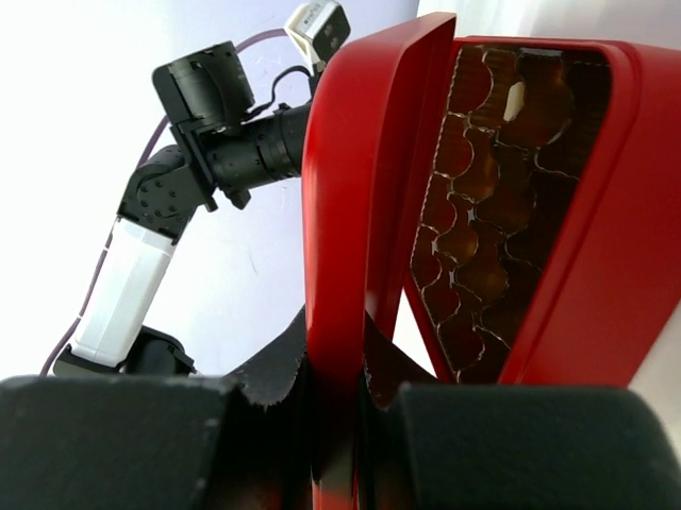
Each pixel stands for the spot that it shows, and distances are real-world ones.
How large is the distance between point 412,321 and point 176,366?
0.290 m

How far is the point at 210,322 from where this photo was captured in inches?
33.37

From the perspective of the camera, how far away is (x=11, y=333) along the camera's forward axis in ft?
2.712

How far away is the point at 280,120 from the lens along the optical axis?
34.4 centimetres

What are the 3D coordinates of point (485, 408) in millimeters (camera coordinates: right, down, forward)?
(11, 12, 32)

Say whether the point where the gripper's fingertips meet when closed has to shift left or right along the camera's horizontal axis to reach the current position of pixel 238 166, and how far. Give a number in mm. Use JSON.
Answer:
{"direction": "left", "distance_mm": 85}

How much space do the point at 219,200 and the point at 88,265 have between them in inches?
11.11

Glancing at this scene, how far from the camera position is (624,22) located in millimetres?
200

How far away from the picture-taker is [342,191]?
7.8 cm

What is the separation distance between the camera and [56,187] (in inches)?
26.81

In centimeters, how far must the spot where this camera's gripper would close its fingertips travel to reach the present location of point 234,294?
70.6

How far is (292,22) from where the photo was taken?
1.149 feet

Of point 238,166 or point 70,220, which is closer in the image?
point 238,166

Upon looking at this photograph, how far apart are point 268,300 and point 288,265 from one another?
91 millimetres

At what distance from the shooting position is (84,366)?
42.2cm

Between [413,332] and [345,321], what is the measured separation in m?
0.428

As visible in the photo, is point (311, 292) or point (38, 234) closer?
point (311, 292)

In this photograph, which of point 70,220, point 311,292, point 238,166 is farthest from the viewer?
point 70,220

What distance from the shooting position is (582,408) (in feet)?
0.106

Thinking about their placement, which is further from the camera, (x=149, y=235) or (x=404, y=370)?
(x=149, y=235)

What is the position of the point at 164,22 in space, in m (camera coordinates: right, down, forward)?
(-0.251, -0.327, 0.582)

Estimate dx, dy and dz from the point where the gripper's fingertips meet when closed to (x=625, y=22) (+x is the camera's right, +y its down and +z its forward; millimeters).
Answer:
(139, -130, 50)

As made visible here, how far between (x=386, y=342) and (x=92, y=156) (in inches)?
28.39

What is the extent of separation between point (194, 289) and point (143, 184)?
0.490 meters

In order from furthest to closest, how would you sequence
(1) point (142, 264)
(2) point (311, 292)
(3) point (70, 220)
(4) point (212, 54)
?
(3) point (70, 220)
(1) point (142, 264)
(4) point (212, 54)
(2) point (311, 292)

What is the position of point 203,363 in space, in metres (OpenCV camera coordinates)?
(-0.300, 0.238, 0.901)

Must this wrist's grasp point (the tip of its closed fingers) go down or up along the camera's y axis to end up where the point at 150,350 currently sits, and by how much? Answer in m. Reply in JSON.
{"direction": "down", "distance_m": 0.095}
